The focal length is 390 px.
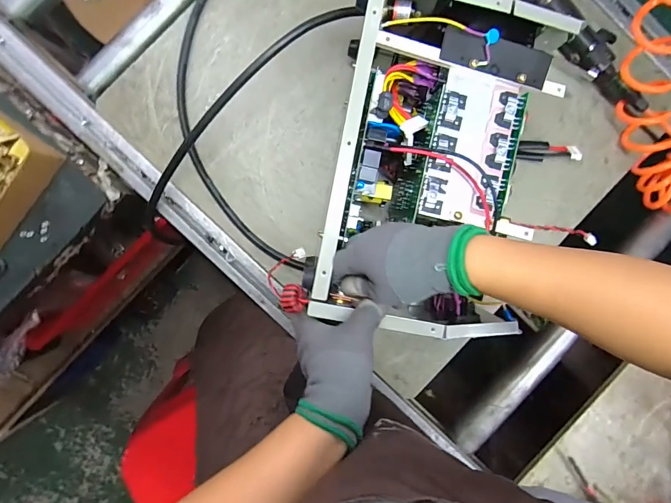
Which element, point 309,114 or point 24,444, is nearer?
point 309,114

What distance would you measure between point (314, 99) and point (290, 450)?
0.428 metres

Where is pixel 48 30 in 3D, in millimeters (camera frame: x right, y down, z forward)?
(-501, -388, 688)

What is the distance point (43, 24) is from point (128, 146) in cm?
37.3

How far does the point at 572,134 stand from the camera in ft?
1.739

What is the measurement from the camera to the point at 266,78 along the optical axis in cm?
53.3

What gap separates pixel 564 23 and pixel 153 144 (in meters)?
0.516

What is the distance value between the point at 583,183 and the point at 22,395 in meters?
1.249

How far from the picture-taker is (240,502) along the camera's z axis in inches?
11.73

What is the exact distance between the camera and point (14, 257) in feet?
1.723

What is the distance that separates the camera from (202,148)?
21.07 inches

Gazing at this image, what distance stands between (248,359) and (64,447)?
1197 millimetres

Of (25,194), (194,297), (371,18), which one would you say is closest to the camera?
(371,18)

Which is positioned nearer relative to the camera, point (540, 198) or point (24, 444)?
point (540, 198)

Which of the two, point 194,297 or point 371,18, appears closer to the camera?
point 371,18

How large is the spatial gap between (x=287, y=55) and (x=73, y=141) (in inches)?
12.18

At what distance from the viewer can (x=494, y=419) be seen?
0.570m

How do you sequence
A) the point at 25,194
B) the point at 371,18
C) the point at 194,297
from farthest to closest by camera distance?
the point at 194,297 → the point at 25,194 → the point at 371,18

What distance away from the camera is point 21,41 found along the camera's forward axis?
541mm

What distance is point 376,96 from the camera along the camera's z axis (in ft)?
1.289

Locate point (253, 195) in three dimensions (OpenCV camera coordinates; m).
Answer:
(-0.112, -0.079, 0.540)

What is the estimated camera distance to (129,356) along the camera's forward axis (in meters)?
1.302

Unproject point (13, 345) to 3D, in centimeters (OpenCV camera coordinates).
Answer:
(-62.1, 17.9, 79.4)
